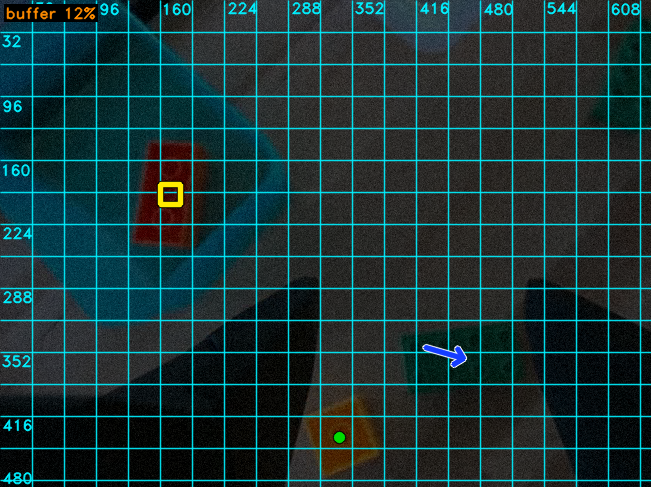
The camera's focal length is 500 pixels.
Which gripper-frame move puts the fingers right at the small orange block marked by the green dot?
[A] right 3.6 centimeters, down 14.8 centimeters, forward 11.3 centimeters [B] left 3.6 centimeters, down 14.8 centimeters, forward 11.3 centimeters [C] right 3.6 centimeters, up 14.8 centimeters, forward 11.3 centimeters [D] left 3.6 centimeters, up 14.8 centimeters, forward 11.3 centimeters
B
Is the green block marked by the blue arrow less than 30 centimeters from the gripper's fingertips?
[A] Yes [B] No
A
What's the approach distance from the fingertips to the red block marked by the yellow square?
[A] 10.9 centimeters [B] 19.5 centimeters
B
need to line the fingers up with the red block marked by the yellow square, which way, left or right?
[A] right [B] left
B
